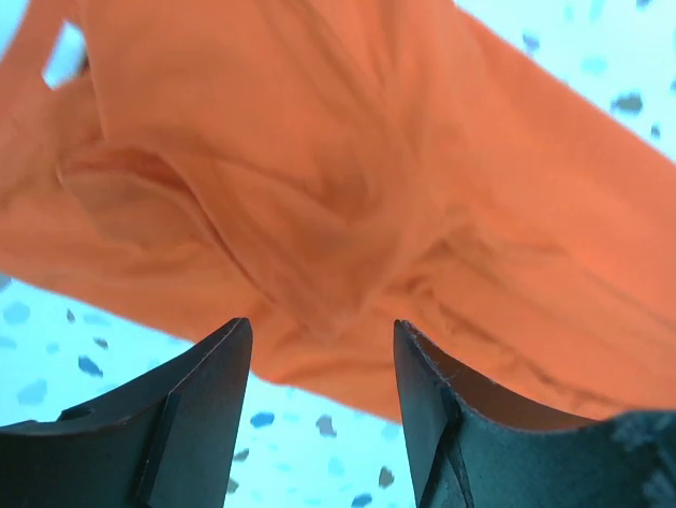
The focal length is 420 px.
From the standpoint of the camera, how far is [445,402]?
7.8 centimetres

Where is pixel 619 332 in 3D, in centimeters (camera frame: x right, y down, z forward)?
(18.1, 5.0, 26.3)

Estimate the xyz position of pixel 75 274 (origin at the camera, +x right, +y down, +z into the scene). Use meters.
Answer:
(-0.134, 0.010, 0.213)

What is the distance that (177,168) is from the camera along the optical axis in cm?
19.0

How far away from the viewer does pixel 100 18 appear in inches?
7.20

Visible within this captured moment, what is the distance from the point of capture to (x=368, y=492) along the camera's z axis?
0.289 meters

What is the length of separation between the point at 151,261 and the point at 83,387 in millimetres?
93

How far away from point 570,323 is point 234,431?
0.222 m

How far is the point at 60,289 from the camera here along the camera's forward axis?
0.218m

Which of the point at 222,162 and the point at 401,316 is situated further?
the point at 401,316

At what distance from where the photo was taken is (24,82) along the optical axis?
18.6 centimetres

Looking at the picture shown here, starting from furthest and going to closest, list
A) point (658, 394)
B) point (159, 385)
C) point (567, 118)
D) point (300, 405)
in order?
point (658, 394) > point (300, 405) > point (567, 118) > point (159, 385)

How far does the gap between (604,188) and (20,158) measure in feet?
0.965

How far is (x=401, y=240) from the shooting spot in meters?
0.194

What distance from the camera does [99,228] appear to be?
0.207 meters

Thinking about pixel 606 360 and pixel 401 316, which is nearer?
pixel 401 316

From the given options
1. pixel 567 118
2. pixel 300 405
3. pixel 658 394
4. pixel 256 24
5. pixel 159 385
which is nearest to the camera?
pixel 159 385

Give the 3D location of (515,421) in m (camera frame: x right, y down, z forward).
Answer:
(0.027, 0.026, 0.063)

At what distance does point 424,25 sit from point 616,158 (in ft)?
0.419

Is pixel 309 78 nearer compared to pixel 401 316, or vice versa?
pixel 309 78

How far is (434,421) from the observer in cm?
8.6

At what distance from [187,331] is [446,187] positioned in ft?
0.537

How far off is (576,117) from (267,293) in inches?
7.31
